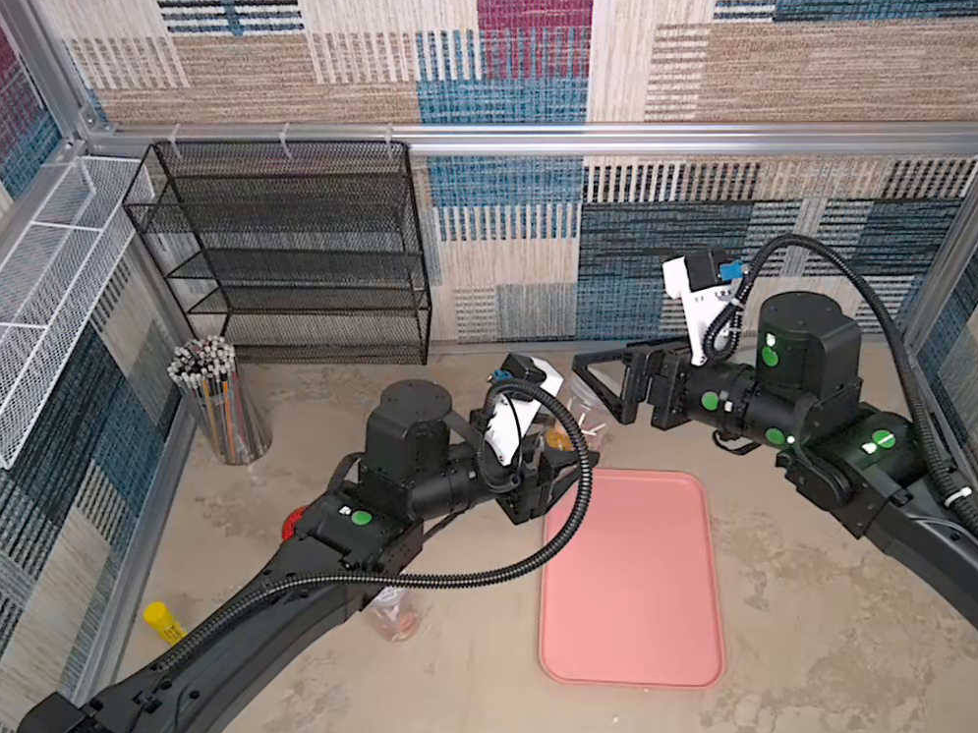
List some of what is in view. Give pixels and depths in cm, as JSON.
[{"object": "black wire shelf rack", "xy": [275, 251], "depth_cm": 111.8}, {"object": "cup of coloured pencils", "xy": [242, 431], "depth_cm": 104.7}]
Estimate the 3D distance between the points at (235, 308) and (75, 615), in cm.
49.6
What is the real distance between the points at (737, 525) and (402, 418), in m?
0.609
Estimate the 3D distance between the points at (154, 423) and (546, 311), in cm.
63.8
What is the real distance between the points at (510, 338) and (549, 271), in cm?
15.1
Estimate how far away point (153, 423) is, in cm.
114.4
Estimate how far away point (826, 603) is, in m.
0.945
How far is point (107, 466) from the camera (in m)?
1.012
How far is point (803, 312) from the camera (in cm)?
53.8
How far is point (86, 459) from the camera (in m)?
0.966
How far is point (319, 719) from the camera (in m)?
0.862
